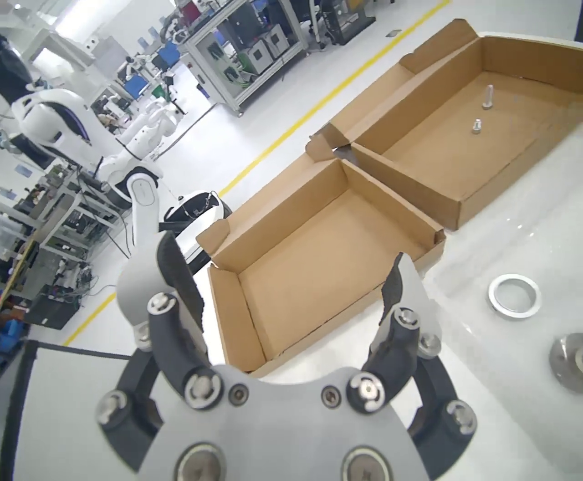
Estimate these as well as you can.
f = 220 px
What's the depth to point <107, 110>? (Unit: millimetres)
Roughly 3872 mm.
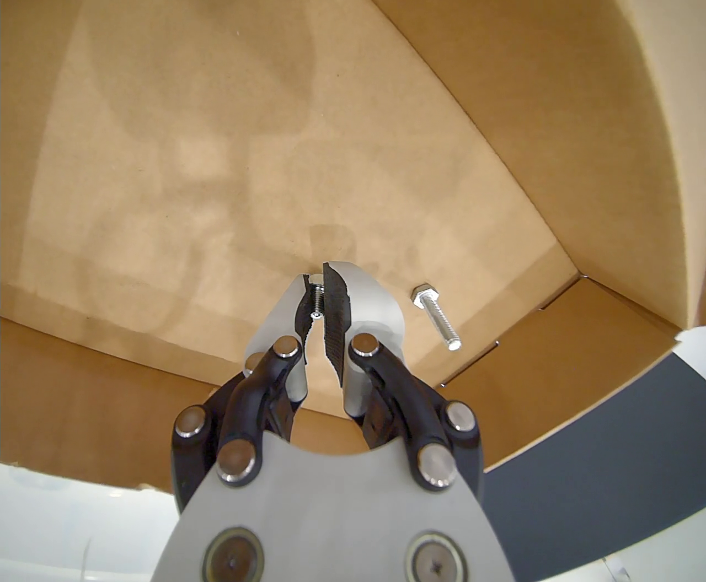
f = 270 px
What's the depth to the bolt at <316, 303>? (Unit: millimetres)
Roughly 125 mm.
